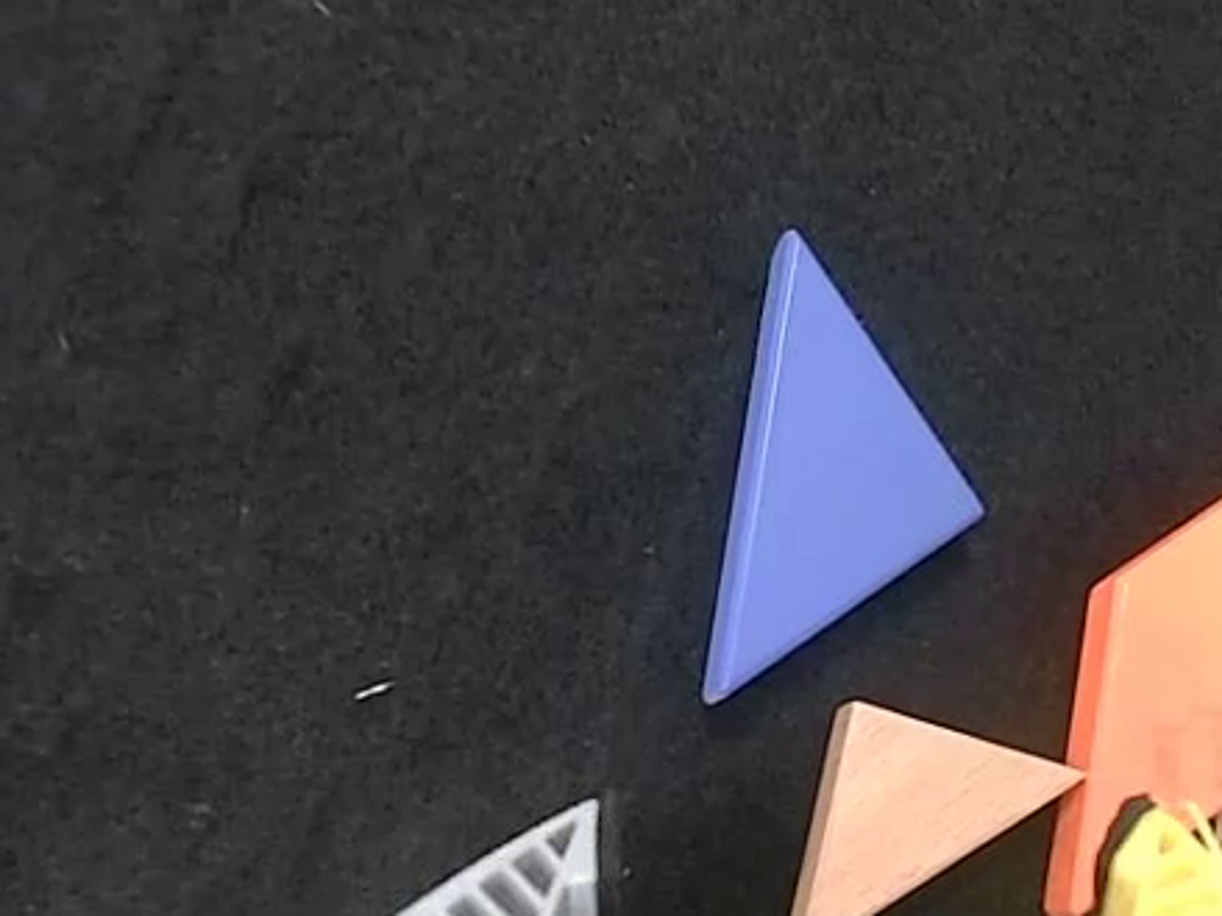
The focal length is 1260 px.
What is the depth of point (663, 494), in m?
0.17
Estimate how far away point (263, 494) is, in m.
0.16
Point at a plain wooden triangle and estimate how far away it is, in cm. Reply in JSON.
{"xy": [917, 831], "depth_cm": 17.0}
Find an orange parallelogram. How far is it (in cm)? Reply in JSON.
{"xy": [1181, 677], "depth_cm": 18.0}
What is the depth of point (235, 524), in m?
0.16
